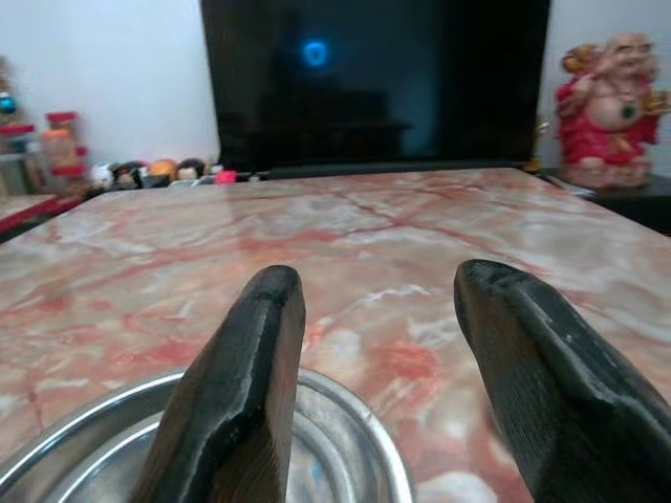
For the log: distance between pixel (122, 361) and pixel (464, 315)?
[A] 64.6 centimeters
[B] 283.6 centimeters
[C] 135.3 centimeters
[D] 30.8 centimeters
[D]

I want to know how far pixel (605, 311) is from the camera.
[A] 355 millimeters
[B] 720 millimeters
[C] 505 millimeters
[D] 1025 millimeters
[A]

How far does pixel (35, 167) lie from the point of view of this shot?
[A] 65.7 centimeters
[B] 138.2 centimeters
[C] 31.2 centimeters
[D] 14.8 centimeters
[B]

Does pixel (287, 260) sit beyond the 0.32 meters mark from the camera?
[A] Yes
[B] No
[A]

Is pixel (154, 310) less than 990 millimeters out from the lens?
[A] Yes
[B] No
[A]

